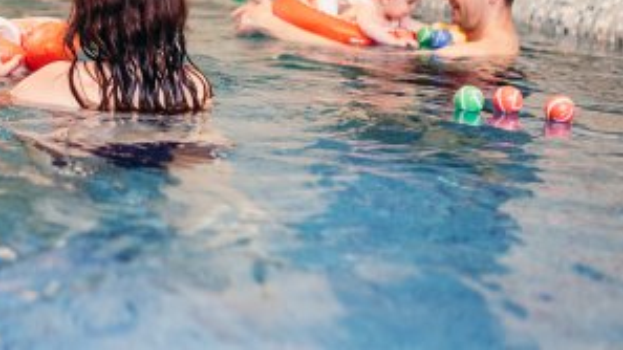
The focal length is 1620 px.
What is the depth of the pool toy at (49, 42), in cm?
625.8
